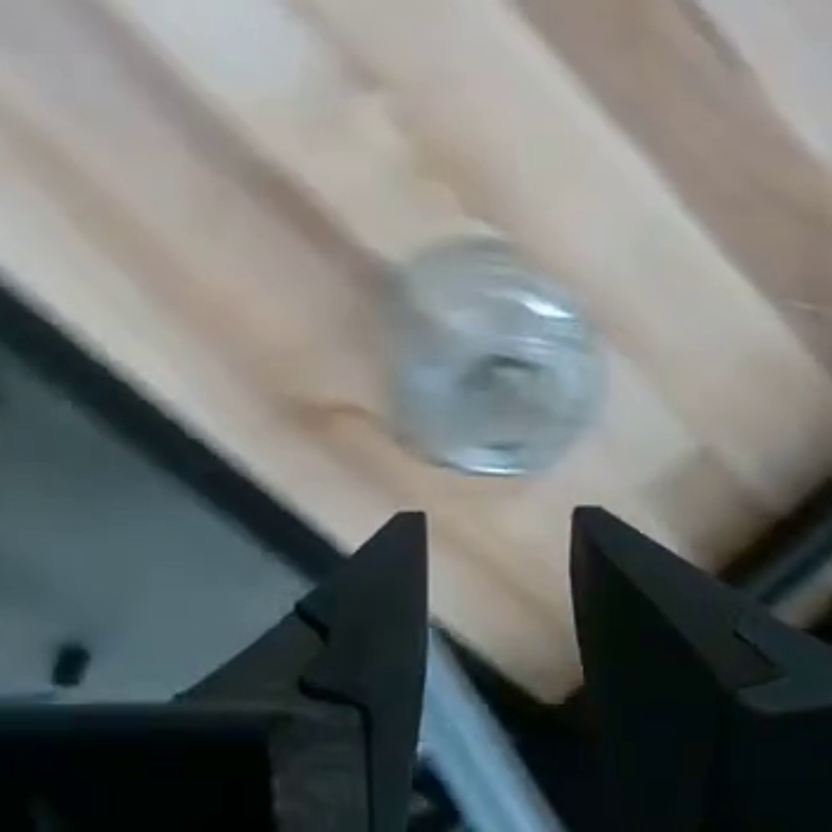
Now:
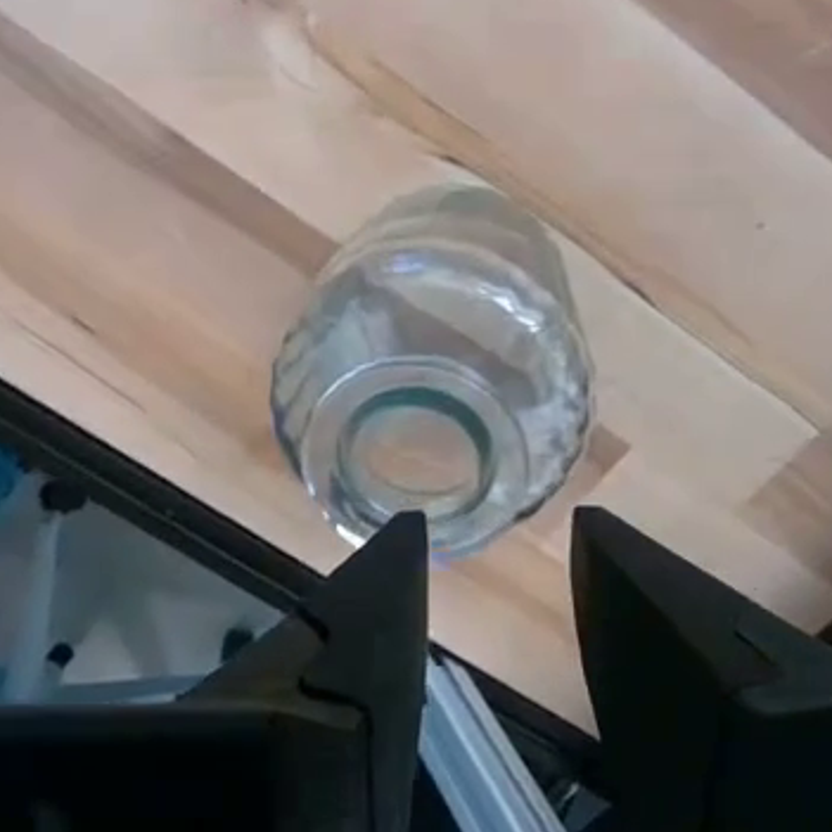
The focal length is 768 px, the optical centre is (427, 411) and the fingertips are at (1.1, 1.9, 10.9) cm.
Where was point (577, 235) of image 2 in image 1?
[558, 280]
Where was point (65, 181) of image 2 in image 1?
[175, 183]
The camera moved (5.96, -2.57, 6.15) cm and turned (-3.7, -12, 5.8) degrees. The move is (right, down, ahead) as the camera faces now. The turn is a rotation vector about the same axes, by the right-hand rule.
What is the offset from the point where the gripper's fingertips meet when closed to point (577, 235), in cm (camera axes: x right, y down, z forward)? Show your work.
In image 1: (558, 280)
Lens distortion: small
With the camera's turn undone = (558, 280) rotated by (3.7, 12, -5.8) degrees = (717, 197)
Parallax in x = 717 - 577 = 140 px
Pixels from centre = 717 - 427 = 290 px
Depth = (focal length * move right - pixels from centre * move ahead) / parallax = (768 * 5.96 - 290 * 6.15) / 140 = (4577.28 - 1783.5) / 140 = 2793.78 / 140 = 20.0 cm
Right of the camera = (x - centre x) * depth / focal length = (577 - 427) * 20.0 / 768 = 3.9 cm
Down from the camera = (y - centre y) * depth / focal length = (235 - 411) * 20.0 / 768 = -4.6 cm
From the fingertips = (right, down, depth) - fingertips = (3.9, -4.6, 20.0) - (1.1, 1.9, 10.9) = (2.8, -6.5, 9.1) cm
If I closed now, would that point be between the fingertips? no
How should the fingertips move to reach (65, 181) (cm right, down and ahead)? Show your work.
In image 1: (175, 183)
Lens distortion: small
With the camera's turn undone = (175, 183) rotated by (3.7, 12, -5.8) degrees = (317, 158)
Parallax in x = 317 - 65 = 252 px
Pixels from centre = 317 - 427 = -110 px
Depth = (focal length * move right - pixels from centre * move ahead) / parallax = (768 * 5.96 - (-110) * 6.15) / 252 = (4577.28 - (-676.5)) / 252 = 5253.78 / 252 = 20.8 cm
Right of the camera ~ -10.0 cm
Down from the camera ~ -6.3 cm
From the fingertips = (right, down, depth) - fingertips = (-10.0, -6.3, 20.8) - (1.1, 1.9, 10.9) = (-11.1, -8.2, 9.9) cm
If I closed now, would that point be between the fingertips? no
